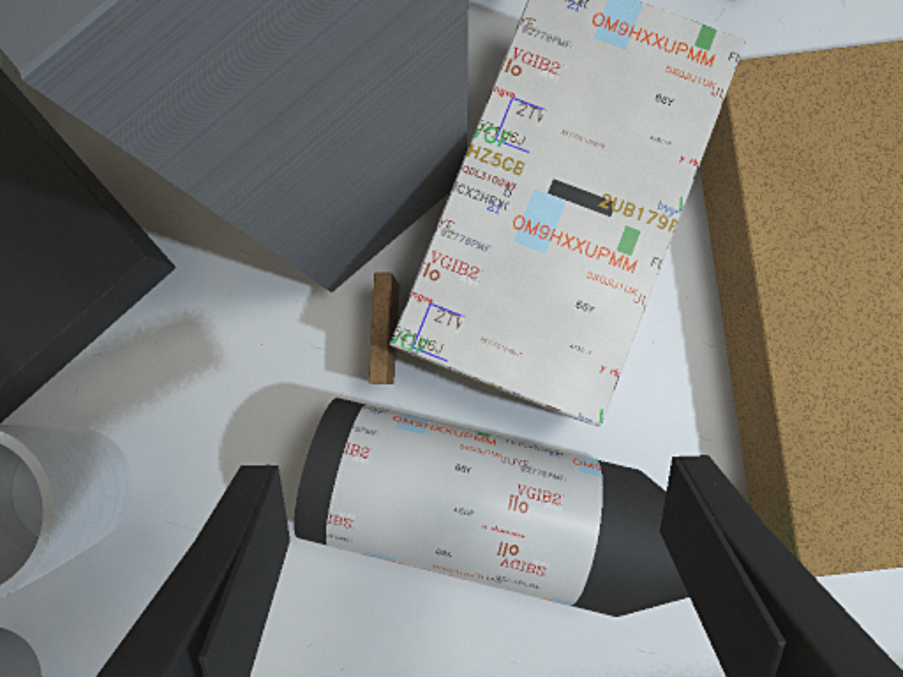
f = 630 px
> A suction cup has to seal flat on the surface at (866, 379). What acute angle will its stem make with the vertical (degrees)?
0°
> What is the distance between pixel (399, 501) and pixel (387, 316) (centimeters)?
9 centimetres
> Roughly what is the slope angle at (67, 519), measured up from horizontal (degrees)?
88°
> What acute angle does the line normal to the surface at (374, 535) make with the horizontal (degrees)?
58°
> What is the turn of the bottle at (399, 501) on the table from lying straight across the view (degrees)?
13°
